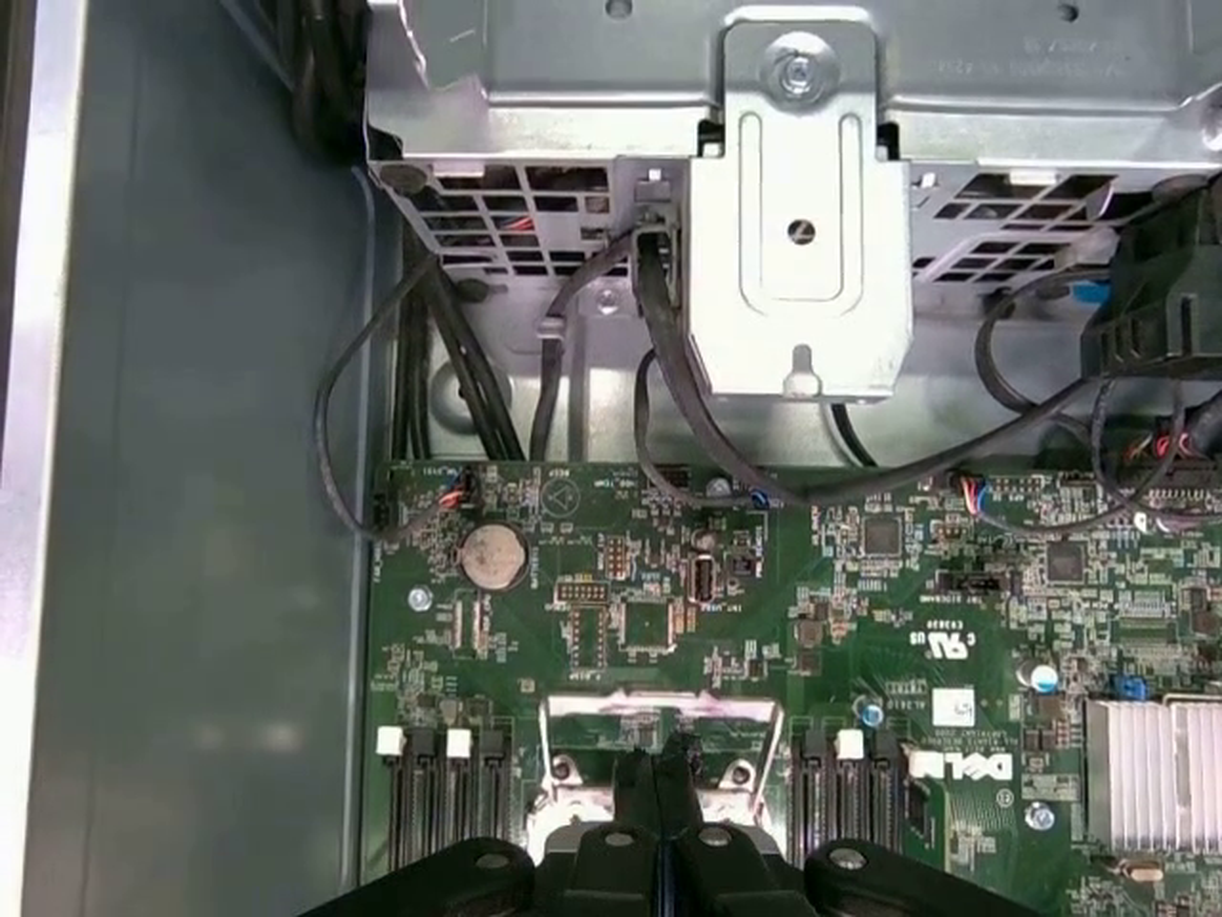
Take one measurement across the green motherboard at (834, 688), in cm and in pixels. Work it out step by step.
Real size ≈ 24.9 cm
Edges: (369, 666), (1162, 705)
Size in pixels = √((1162 − 369)² + (705 − 666)²) = 794 px
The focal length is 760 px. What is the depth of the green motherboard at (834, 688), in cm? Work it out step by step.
Depth = focal length × real size ÷ size in pixels = 760 × 24.9 ÷ 794 = 23.8 cm
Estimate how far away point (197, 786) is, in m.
0.148
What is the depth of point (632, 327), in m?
0.262
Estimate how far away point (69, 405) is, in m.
0.110
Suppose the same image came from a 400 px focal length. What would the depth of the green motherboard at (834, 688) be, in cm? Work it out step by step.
Depth = focal length × real size ÷ size in pixels = 400 × 24.9 ÷ 794 = 12.5 cm
